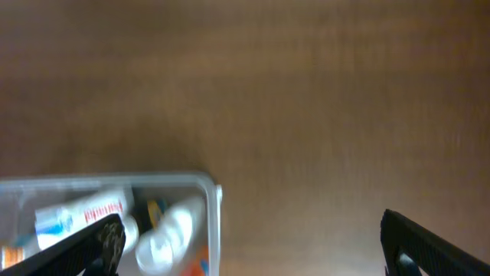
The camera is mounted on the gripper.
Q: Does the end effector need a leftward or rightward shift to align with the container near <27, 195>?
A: left
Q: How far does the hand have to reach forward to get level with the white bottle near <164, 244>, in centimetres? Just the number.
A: 8.2
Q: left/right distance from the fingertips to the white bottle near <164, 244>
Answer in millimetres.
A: left 68
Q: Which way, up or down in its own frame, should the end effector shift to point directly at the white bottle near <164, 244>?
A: down
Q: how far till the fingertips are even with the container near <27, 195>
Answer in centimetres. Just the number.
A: 21.6
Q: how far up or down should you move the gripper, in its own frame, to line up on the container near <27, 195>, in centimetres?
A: down 15.4
